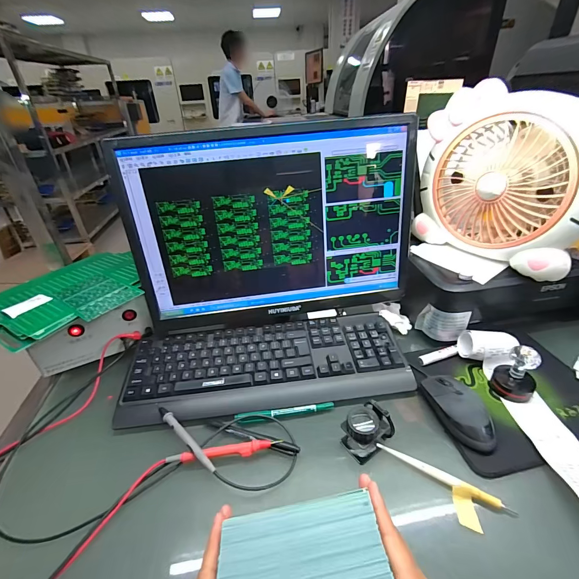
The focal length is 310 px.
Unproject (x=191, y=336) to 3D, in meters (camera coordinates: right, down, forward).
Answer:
(-0.171, 0.082, 0.544)

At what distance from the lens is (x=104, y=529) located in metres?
0.333

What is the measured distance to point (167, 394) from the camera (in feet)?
1.498

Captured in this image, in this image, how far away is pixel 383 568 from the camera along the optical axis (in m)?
0.234

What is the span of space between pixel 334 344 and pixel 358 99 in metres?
2.464

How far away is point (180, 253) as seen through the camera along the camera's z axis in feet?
1.588

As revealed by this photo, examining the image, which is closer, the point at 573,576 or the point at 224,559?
the point at 224,559

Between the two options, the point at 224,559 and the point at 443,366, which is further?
the point at 443,366

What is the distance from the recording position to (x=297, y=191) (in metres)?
0.471

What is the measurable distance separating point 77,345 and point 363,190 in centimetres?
53.1

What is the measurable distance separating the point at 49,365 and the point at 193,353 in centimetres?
24.3

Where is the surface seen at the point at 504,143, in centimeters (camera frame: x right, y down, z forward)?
(37.6, -25.6, 54.7)

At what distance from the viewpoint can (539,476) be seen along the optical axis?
1.179ft

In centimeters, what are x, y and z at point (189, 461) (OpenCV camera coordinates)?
(-12.7, 21.8, 39.7)

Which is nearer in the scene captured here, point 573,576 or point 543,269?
point 573,576

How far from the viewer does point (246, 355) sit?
502mm

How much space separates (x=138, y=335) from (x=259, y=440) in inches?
12.01

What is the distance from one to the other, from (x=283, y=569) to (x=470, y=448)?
0.279 m

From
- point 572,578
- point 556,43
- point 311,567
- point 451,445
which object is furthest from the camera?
point 556,43

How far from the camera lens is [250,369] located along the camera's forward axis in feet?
1.579

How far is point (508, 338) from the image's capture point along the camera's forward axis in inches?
19.59

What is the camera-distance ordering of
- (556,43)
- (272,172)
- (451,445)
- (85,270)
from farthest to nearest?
(556,43) → (272,172) → (85,270) → (451,445)

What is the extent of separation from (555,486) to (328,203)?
443mm
